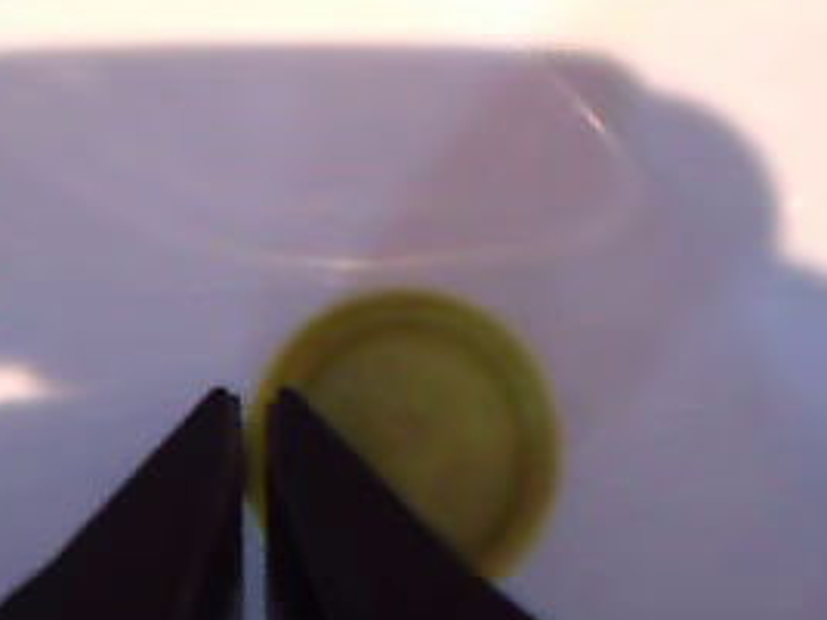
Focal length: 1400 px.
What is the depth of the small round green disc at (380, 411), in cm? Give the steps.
Physical size ~ 3.1 cm
Edge pixels: (263, 377), (559, 464)
Size in pixels = sqrt((559 - 263)**2 + (464 - 377)**2) = 309 px
Depth = focal length * physical size / size in pixels = 1400 * 3.1 / 309 = 14.0 cm
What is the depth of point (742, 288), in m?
0.14
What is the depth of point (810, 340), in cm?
14.0
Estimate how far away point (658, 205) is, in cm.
14.7
